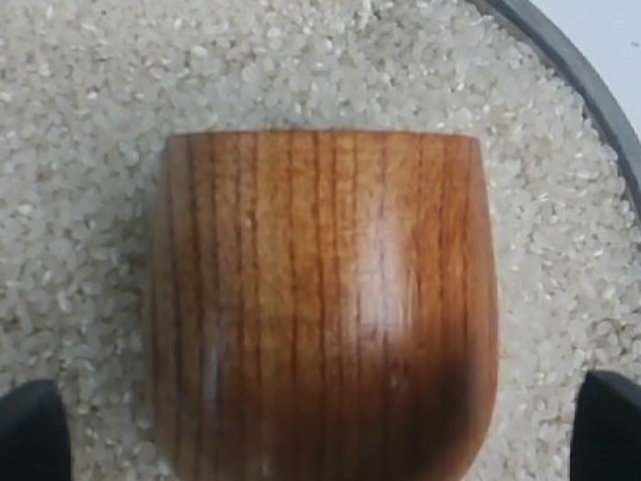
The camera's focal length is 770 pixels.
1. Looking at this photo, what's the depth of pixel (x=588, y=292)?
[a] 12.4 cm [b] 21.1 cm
[b] 21.1 cm
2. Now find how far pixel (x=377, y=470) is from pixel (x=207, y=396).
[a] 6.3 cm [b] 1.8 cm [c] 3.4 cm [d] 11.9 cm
[c] 3.4 cm
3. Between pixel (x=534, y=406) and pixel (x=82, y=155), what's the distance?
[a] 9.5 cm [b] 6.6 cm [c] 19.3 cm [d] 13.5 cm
[d] 13.5 cm
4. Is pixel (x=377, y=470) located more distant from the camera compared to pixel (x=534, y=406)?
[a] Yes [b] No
[b] No
